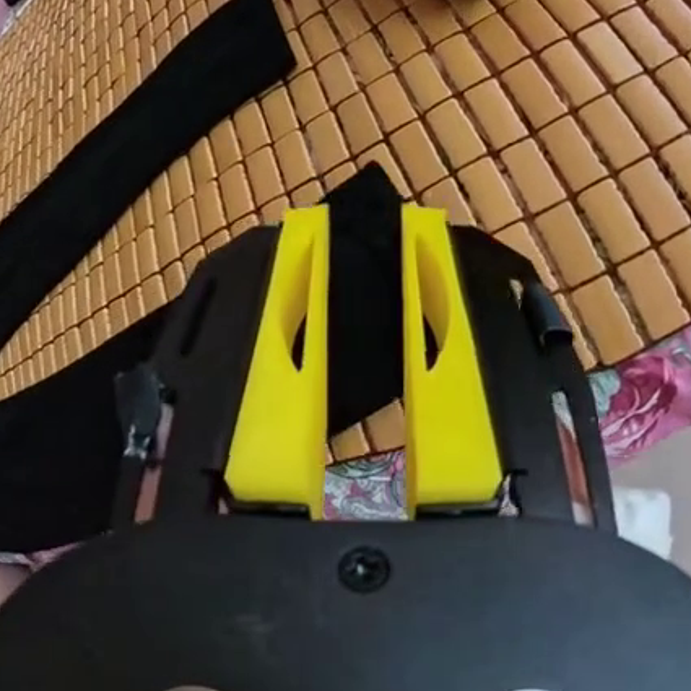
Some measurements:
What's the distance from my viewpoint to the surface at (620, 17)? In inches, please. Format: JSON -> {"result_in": 6.7}
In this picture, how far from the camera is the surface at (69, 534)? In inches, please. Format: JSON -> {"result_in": 14.9}
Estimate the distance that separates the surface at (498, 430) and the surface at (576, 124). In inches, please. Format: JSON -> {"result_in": 7.4}
